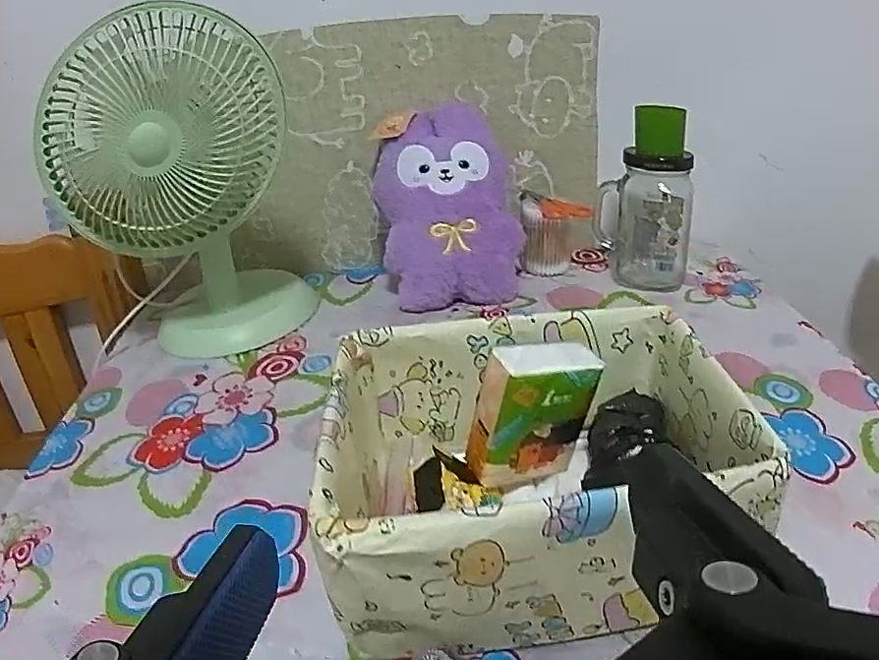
1. If the rule is 'grab the purple plush unless it is farther from the camera than the green tissue pack', should the purple plush be grabbed?
no
2. After spinning the image a full circle, would the green desk fan lie right or left of centre?
left
3. If we want the green desk fan and the green tissue pack less likely to touch, which way should the green tissue pack be nudged sideways in the picture, right or left?
right
4. For an arm entering from the right edge of the camera's view, which of the purple plush or the green lid is first in line?
the green lid
5. Swinging the camera right or left would put the green lid closer to the centre of view. Which is it?
right
6. For the green tissue pack and the purple plush to be equally far from the camera by moving only the purple plush, should the purple plush go away from the camera or toward the camera?
toward the camera
